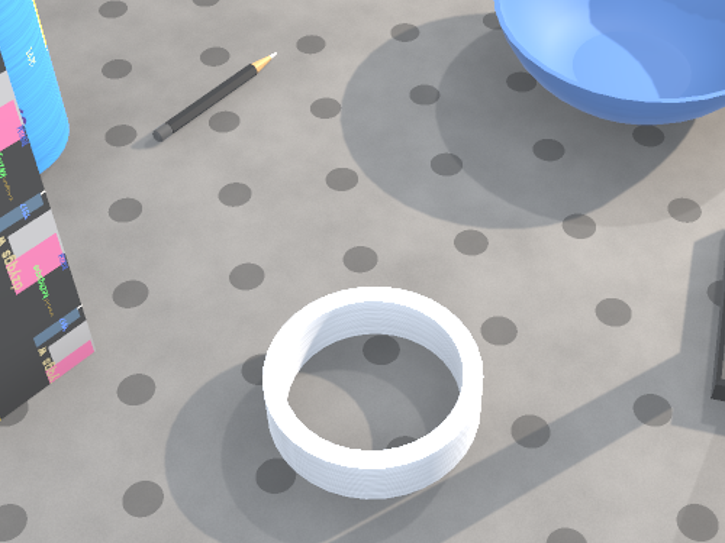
Which of these two is further from the camera: point [405, 484], the bowl at [644, 18]? Tell me briefly.

The bowl at [644, 18].

Checking: how far is point [582, 52] from my camera right now? Answer in a sentence.

Point [582, 52] sits about 66.9 cm away.

For this image, determine the depth of the pencil at [209, 99]. Tell me briefly.

64.8 cm or so.

